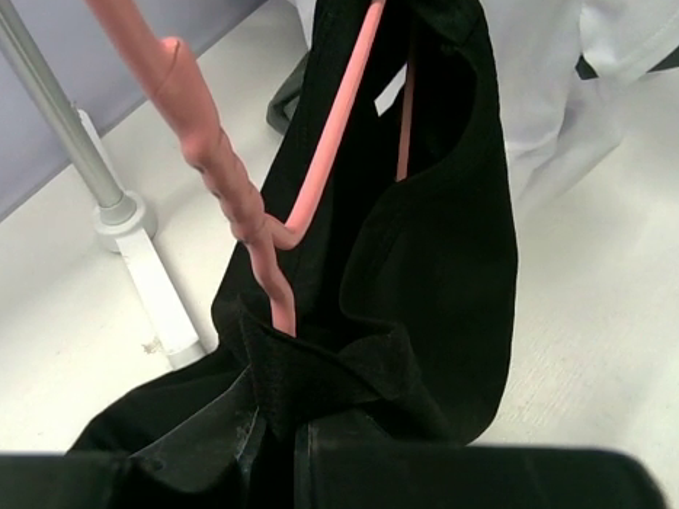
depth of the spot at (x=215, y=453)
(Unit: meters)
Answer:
0.076
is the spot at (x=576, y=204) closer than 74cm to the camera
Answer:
Yep
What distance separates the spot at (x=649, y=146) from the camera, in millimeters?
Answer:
531
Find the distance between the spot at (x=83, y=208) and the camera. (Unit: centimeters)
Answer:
58.8
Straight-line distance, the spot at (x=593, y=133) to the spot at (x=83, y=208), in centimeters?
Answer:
50.4
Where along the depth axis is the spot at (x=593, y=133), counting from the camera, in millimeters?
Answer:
529
